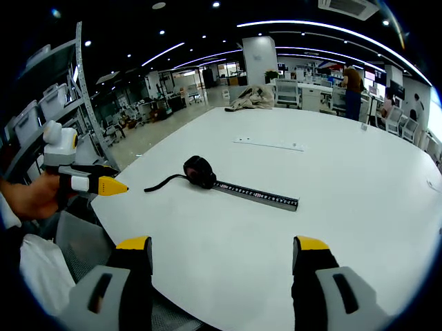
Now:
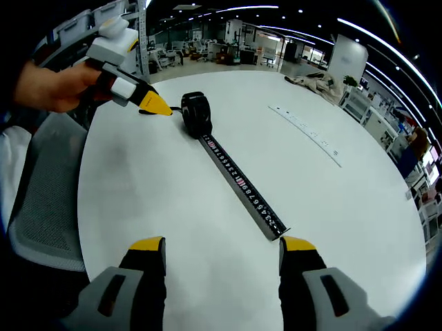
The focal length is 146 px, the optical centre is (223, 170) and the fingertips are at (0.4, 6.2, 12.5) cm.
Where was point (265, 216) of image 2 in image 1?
[283, 201]
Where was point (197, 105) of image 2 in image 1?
[202, 165]
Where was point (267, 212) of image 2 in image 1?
[282, 199]
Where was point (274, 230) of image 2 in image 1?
[293, 204]
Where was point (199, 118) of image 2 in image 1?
[207, 173]
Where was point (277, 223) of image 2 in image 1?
[292, 200]
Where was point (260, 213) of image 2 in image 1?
[279, 202]
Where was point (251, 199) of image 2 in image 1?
[270, 199]
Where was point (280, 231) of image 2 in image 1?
[296, 202]
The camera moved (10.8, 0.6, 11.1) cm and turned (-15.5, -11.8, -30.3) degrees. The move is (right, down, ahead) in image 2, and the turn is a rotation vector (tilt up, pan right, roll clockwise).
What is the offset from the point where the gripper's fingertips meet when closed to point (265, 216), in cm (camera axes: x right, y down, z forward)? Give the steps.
In image 1: (283, 201)
Lens distortion: small
Corrected for the turn = (283, 201) rotated by (15.5, 11.8, 30.3) degrees = (301, 199)
Parallax in x = 301 - 265 = 36 px
Pixels from centre = 301 - 223 = 78 px
Depth = (focal length · move right - pixels from centre · move ahead) / parallax = (146 · 10.8 - 78 · 11.1) / 36 = (1576.8 - 865.8) / 36 = 711 / 36 = 19.8 cm
Right of the camera ≈ 6.1 cm
Down from the camera ≈ 6.6 cm
From the fingertips = (right, down, depth) - fingertips = (6.1, 6.6, 19.8) - (0.4, 6.2, 12.5) = (5.7, 0.4, 7.3) cm
Between the fingers? no
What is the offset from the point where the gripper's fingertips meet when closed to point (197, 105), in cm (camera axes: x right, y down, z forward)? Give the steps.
In image 1: (202, 165)
Lens distortion: small
Corrected for the turn = (202, 165) rotated by (15.5, 11.8, 30.3) degrees = (247, 123)
Parallax in x = 247 - 197 = 50 px
Pixels from centre = 247 - 223 = 24 px
Depth = (focal length · move right - pixels from centre · move ahead) / parallax = (146 · 10.8 - 24 · 11.1) / 50 = (1576.8 - 266.4) / 50 = 1310.4 / 50 = 26.2 cm
Right of the camera ≈ -5.0 cm
Down from the camera ≈ -12.6 cm
From the fingertips = (right, down, depth) - fingertips = (-5.0, -12.6, 26.2) - (0.4, 6.2, 12.5) = (-5.4, -18.8, 13.7) cm
Between the fingers? no
